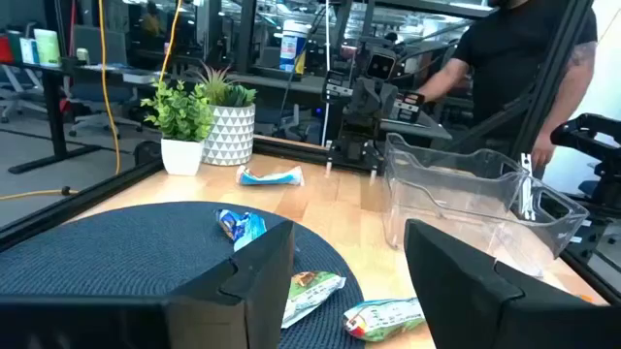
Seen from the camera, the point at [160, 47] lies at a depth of 378.5 centimeters.
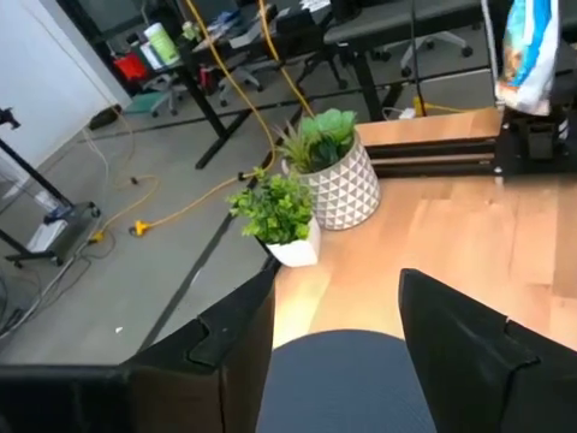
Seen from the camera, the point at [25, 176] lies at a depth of 449.2 centimeters.
